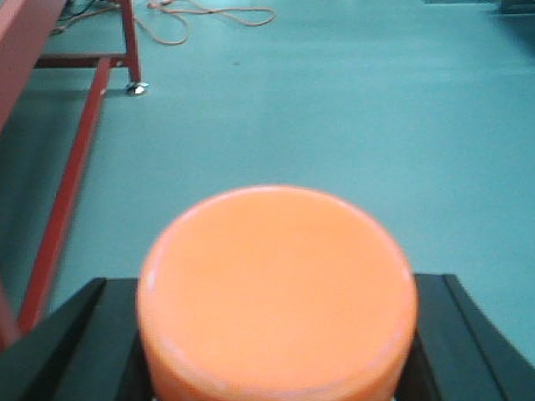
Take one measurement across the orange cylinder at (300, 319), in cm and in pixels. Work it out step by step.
Real size ≈ 4.6 cm
Opposite edges: (136, 319), (416, 319)
Size in pixels = 416 - 136 = 280 px
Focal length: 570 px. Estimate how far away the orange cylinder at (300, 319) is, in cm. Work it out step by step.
Distance from the camera = focal length · real size / size in pixels = 570 · 4.6 / 280 = 9.4 cm
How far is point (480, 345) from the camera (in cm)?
9.7
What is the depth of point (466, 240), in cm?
154.1
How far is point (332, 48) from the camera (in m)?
2.349
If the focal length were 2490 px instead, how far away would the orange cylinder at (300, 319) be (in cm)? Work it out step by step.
Distance from the camera = focal length · real size / size in pixels = 2490 · 4.6 / 280 = 40.9 cm
